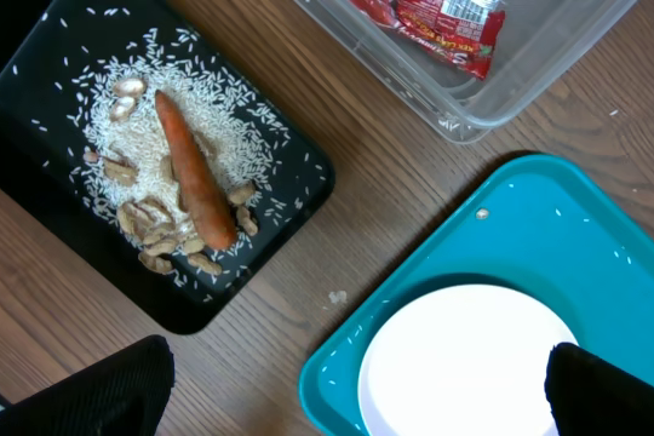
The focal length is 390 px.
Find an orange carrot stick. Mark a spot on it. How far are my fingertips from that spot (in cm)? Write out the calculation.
Where the fingertips would meet: pixel (357, 358), depth ≈ 9.5 cm
Orange carrot stick: pixel (207, 206), depth ≈ 29.9 cm
Forward = object depth − fingertip depth = 29.9 − 9.5 = 20.4 cm
Right of the fingertips ≈ -11.6 cm
Down from the fingertips ≈ -4.4 cm
Total distance = √(forward² + right² + down²) = √(20.4² + (-11.6)² + (-4.4)²) = 23.9 cm
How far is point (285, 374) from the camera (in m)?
0.35
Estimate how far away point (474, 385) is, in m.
0.34
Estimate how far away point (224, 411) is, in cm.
36.1
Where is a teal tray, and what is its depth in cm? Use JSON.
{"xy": [557, 247], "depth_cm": 31.8}
